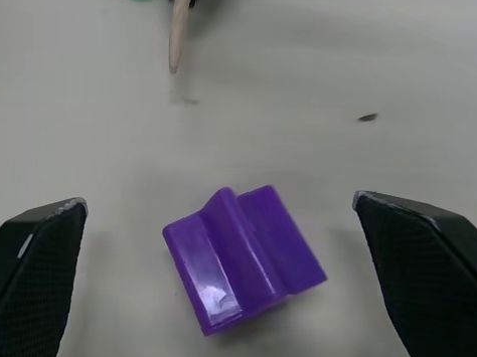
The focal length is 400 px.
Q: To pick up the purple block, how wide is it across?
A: The purple block: about 3.2cm.
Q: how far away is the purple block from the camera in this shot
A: I'd estimate 9.3cm.
